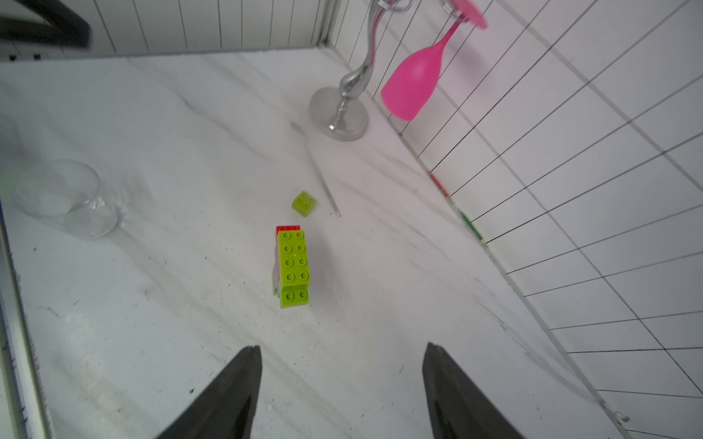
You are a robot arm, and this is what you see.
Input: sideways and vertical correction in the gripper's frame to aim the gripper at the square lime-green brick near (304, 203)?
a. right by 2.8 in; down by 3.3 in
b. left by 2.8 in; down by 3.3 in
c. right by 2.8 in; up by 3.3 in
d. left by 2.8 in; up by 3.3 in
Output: b
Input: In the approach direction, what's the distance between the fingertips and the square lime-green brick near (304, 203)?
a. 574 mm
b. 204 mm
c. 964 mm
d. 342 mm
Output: d
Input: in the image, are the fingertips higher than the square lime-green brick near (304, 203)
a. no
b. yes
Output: a
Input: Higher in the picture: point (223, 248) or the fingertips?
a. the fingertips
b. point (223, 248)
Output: b
